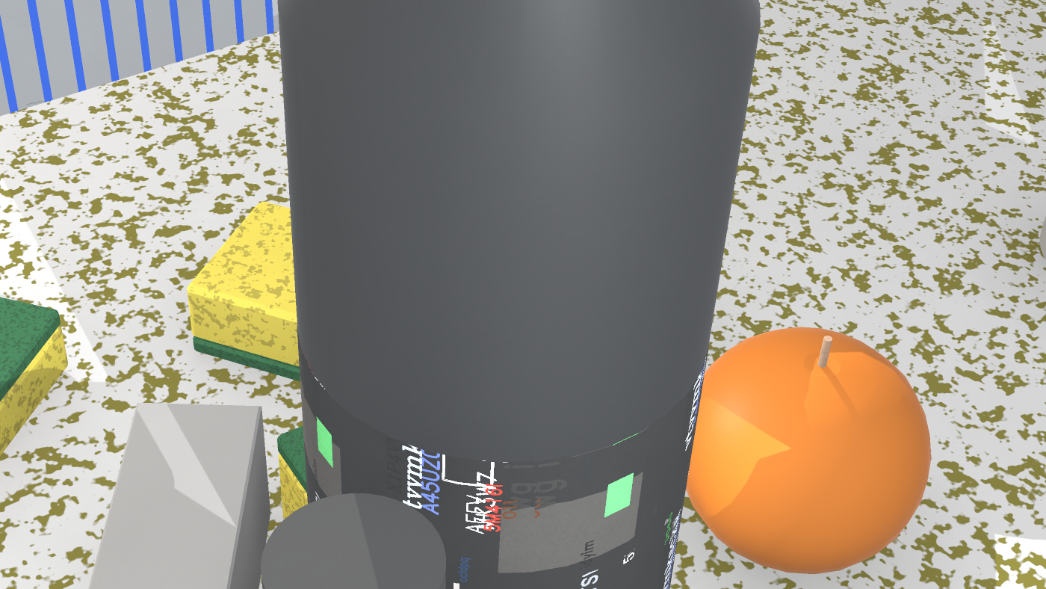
> closer to camera: the spot at pixel (x=498, y=453) or the spot at pixel (x=686, y=562)?
The spot at pixel (x=498, y=453).
> Which sits in front relative to the camera, the spot at pixel (x=618, y=534) or the spot at pixel (x=762, y=504)?
The spot at pixel (x=618, y=534).
> Tell me how far into the scene the spot at pixel (x=480, y=412) sits, measured from the camera. Answer in centimeters. A rough figure will do. Don't use digits.
Thirty centimetres.
> Give the depth of the spot at pixel (x=131, y=487) relative to the camera. Answer in centimeters. A rough figure will do. Don't use digits.
Forty-four centimetres.
> how far away is the spot at pixel (x=290, y=336) from the camera in this shot
Answer in centimeters. A rough figure will do. Don't use digits.
Fifty-three centimetres.
